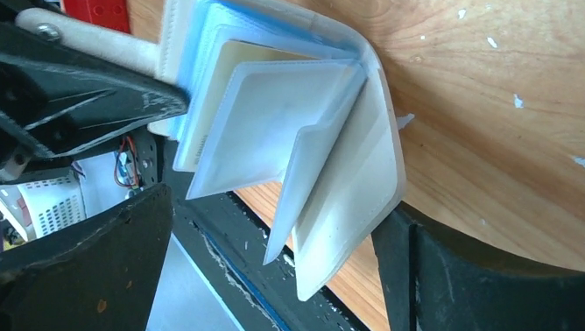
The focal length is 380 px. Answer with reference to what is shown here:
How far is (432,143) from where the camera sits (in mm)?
149

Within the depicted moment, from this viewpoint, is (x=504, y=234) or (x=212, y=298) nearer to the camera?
(x=504, y=234)

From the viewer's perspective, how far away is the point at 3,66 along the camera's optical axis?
0.540 ft

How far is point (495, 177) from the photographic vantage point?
0.14 metres

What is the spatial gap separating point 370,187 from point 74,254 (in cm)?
8.9

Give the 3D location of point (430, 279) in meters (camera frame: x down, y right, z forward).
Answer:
(0.026, 0.032, 0.089)

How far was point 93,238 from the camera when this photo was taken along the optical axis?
0.09m

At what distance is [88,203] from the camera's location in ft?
2.50

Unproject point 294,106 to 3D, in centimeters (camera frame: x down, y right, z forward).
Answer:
(-2.3, 0.1, 14.3)

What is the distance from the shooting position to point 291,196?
0.505 ft

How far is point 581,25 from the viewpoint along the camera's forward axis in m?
0.10

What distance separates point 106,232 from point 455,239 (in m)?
0.09

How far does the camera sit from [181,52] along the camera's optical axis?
163 millimetres

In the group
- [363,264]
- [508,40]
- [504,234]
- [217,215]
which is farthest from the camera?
[217,215]

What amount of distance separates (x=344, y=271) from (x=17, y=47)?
0.620ft

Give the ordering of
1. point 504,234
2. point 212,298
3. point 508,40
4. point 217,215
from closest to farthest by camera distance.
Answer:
point 508,40 < point 504,234 < point 217,215 < point 212,298

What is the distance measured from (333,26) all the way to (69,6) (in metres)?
0.35

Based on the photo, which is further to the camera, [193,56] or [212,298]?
[212,298]

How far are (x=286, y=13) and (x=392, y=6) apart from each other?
4.2 centimetres

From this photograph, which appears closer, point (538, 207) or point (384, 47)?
point (538, 207)

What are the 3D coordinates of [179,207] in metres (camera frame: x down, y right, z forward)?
(0.040, -0.110, 0.366)

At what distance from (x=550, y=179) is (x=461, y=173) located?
2.9cm

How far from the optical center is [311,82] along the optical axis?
136 millimetres
